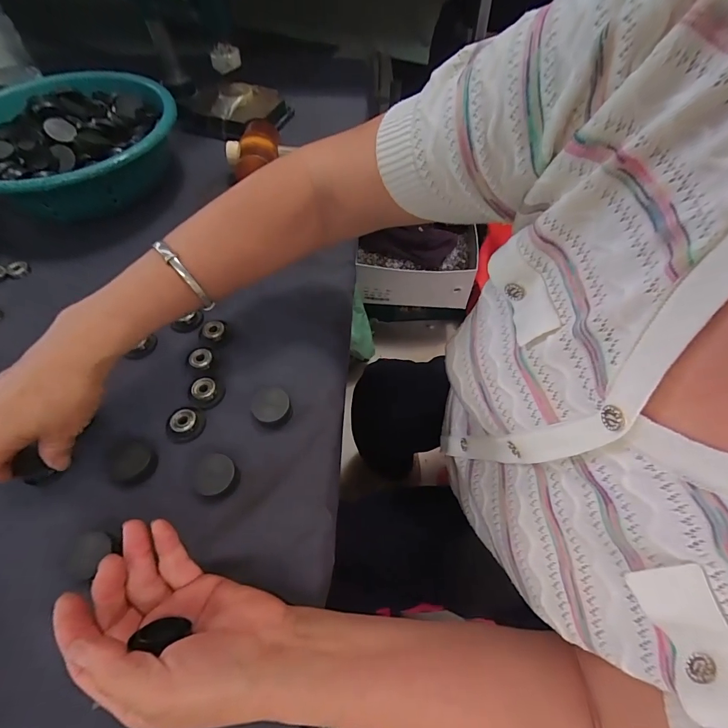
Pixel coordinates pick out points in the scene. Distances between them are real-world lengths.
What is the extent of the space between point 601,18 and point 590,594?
0.285 m

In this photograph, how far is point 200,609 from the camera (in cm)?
25.0

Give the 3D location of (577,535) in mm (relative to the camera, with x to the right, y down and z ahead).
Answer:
(127, 102, 233)

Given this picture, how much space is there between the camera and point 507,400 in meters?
0.263

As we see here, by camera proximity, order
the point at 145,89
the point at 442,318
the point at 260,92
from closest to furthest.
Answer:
the point at 145,89
the point at 260,92
the point at 442,318

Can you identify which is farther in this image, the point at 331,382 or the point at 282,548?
the point at 331,382

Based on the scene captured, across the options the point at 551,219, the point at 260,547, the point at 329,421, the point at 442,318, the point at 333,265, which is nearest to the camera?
the point at 551,219

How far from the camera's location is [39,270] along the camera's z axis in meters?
0.458

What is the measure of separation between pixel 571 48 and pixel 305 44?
823mm

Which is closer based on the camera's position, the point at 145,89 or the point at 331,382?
the point at 331,382

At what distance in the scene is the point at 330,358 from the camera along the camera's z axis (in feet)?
1.270

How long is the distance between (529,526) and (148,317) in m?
0.297

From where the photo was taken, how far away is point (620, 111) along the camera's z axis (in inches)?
6.52

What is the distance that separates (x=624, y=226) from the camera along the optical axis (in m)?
0.184

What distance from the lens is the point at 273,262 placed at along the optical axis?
0.310 metres

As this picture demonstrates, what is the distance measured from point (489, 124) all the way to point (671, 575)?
0.236 meters

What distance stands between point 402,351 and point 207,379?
2.258 ft

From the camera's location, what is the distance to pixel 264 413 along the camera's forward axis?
1.102 ft

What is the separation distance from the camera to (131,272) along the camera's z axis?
27.3cm

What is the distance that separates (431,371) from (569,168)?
35.0cm

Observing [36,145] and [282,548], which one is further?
[36,145]

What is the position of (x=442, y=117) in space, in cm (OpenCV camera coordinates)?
(4.4, -13.9, 22.1)

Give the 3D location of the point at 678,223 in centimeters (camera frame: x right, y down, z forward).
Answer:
(13.0, -5.9, 16.3)
